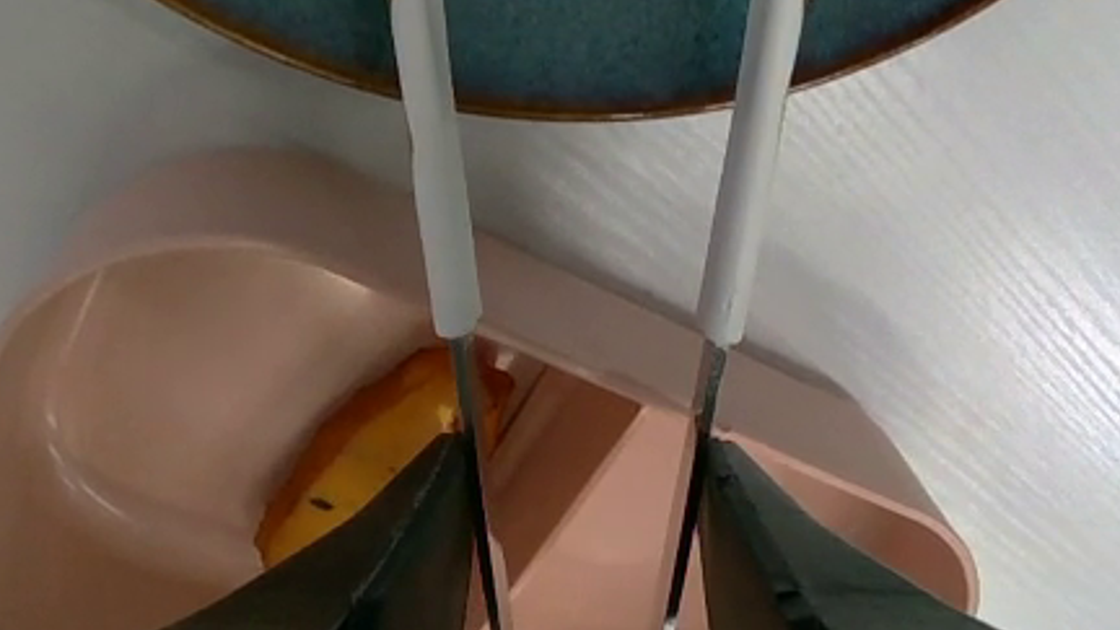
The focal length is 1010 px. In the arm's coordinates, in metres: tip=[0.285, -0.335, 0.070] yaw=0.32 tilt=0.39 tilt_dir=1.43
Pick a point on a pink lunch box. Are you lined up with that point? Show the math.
Pink lunch box: pixel (110, 372)
Where the gripper would land: (543, 285)
Gap right in the picture ≈ -0.083 m
Gap up in the picture ≈ -0.011 m
Picture right, in the arm's axes = (cos(yaw), sin(yaw)) = (cos(0.32), sin(0.32)) = (0.949, 0.315)
Picture up, in the arm's axes = (-sin(yaw), cos(yaw)) = (-0.315, 0.949)
Move = gap right * picture right + gap up * picture up = -0.083 * (0.949, 0.315) + (-0.011) * (-0.315, 0.949) = (-0.075, -0.037) m
Target = tip + move = (0.285, -0.335) + (-0.075, -0.037) = (0.210, -0.372) m
Length of the move = sqrt((-0.075)^2 + (-0.037)^2) = 0.084 m
Lined up (within 0.02 m)? 0.084 >= 0.02, so no
